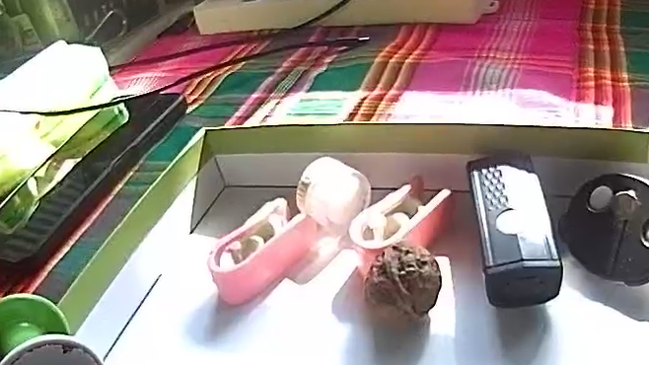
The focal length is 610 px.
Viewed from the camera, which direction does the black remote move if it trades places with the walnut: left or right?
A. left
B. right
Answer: A
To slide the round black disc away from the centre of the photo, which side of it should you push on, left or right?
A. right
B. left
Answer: B
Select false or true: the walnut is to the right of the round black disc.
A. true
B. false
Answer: B
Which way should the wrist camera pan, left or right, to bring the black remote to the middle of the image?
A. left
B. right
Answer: B
